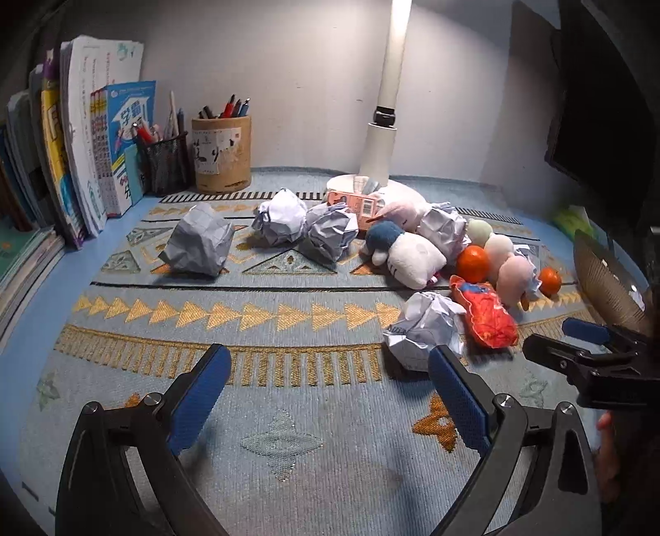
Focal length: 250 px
distance camera the point at 310,295 Answer: The point at 310,295 sits about 8.3 inches away.
From the camera's viewpoint, is the point at 232,458 closer in than the point at 456,78? Answer: Yes.
How far would I have to move to get from the point at 232,458 to the point at 310,295 in a straight line? Answer: Just about 5.5 inches.
